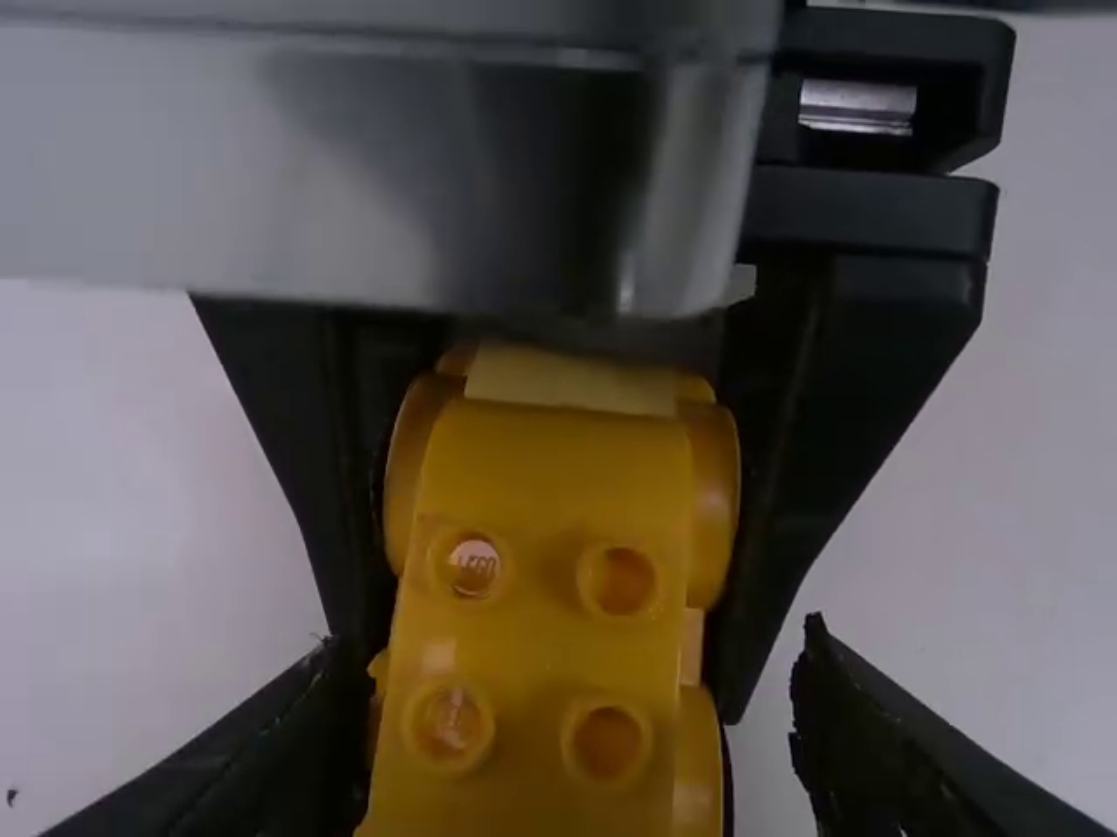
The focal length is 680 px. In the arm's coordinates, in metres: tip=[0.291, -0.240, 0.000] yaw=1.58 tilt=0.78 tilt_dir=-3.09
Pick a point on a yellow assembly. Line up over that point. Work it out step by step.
Yellow assembly: at (543, 525)
Going straight down, the gripper lands at: (576, 672)
Offset right in the image ≈ -0.003 m
Offset up in the image ≈ 0.017 m
Image right, in the arm's axes = (cos(yaw), sin(yaw)) = (cos(1.58), sin(1.58)) = (-0.009, 1.000)
Image up, in the arm's axes = (-sin(yaw), cos(yaw)) = (-1.000, -0.009)
Move = offset right · image right + offset up · image up = -0.003 · (-0.009, 1.000) + 0.017 · (-1.000, -0.009) = (-0.017, -0.003) m
New position = tip + move = (0.291, -0.240) + (-0.017, -0.003) = (0.274, -0.243) m
Length of the move = √((-0.017)² + (-0.003)²) = 0.017 m
Lined up before the move (within 0.02 m)? 0.017 < 0.02, so yes
